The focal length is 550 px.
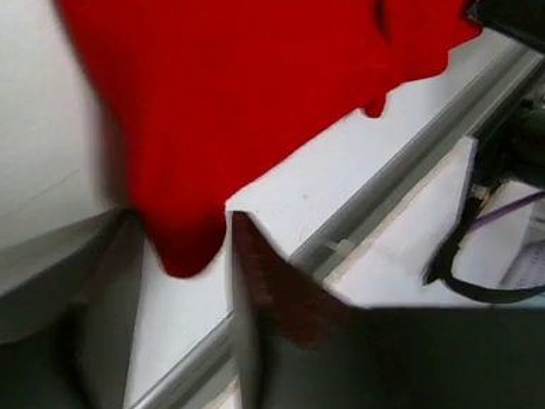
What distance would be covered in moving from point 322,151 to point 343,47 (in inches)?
1.78

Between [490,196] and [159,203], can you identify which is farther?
[490,196]

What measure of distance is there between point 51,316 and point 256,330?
0.095 feet

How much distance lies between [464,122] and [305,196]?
18.8cm

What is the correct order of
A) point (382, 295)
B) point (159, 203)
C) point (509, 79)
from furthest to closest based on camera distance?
point (509, 79), point (382, 295), point (159, 203)

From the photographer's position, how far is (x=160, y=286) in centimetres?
16.8

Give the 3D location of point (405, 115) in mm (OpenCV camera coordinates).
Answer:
(66, -45, 283)

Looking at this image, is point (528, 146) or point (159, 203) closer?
point (159, 203)

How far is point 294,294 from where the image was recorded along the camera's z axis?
3.54 inches

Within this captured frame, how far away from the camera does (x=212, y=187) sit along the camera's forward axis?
16.0 centimetres

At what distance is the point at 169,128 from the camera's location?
0.452 feet

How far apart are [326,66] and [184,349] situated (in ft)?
0.359

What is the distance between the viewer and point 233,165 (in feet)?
0.552

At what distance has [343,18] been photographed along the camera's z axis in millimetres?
188

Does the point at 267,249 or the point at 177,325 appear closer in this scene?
the point at 267,249

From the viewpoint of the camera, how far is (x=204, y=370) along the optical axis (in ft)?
0.686

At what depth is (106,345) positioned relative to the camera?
0.297ft

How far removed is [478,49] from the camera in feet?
1.121

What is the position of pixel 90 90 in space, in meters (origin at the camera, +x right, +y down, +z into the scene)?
(-0.041, -0.025, 0.119)

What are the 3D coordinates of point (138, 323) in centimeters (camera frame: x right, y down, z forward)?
(-4.1, 3.6, 16.6)

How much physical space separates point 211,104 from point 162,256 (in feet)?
0.147

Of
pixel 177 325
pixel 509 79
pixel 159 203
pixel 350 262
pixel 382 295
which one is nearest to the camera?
pixel 159 203

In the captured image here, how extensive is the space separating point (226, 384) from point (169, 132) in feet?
0.374
